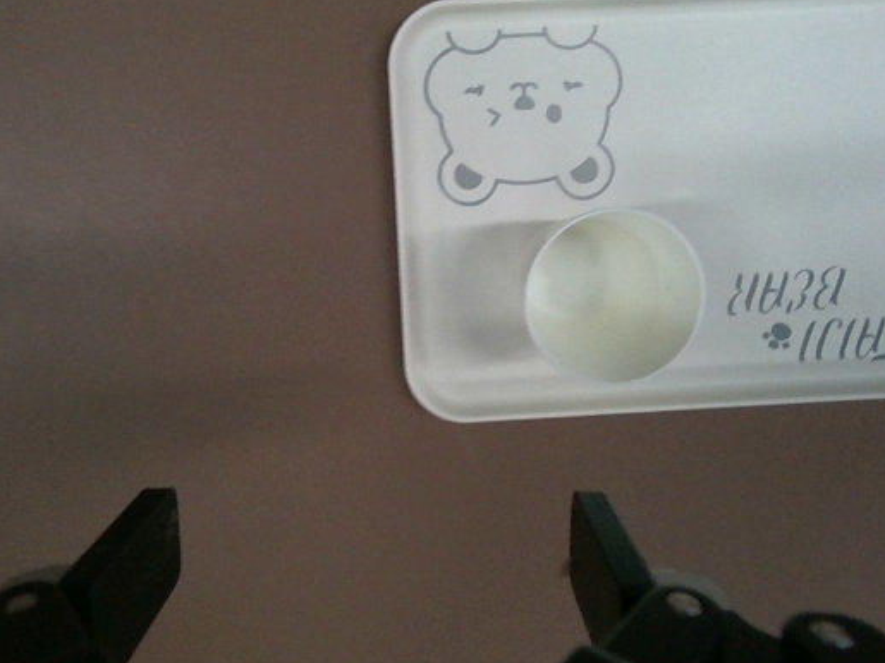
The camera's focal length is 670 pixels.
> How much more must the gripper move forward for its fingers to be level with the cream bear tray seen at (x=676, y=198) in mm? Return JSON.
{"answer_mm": 202}
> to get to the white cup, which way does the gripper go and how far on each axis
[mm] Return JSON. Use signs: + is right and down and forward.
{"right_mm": 118, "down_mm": -37, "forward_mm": 203}
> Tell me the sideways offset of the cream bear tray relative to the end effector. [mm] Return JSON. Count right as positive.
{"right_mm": 150}
